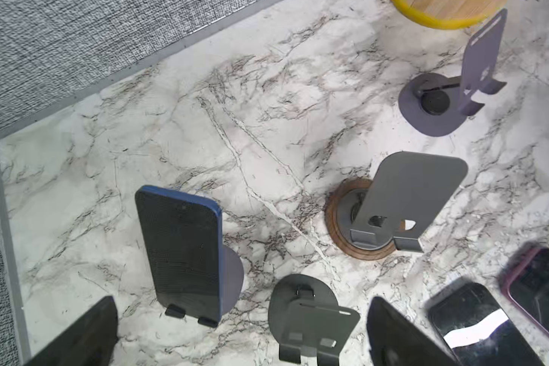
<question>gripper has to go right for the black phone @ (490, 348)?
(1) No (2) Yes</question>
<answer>(2) Yes</answer>
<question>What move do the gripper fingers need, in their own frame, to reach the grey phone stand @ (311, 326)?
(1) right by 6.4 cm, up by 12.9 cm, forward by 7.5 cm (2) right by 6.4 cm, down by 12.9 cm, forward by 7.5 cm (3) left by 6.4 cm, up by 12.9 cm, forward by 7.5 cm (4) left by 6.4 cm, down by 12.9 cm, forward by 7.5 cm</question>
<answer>(2) right by 6.4 cm, down by 12.9 cm, forward by 7.5 cm</answer>
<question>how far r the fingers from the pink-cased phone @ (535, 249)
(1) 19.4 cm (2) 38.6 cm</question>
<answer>(2) 38.6 cm</answer>
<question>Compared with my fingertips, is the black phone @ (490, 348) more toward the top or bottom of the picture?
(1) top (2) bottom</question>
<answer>(2) bottom</answer>
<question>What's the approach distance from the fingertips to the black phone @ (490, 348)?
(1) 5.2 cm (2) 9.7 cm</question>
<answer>(2) 9.7 cm</answer>
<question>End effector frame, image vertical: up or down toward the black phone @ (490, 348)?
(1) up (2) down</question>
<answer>(2) down</answer>
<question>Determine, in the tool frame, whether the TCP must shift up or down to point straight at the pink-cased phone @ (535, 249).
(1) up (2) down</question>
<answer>(2) down</answer>
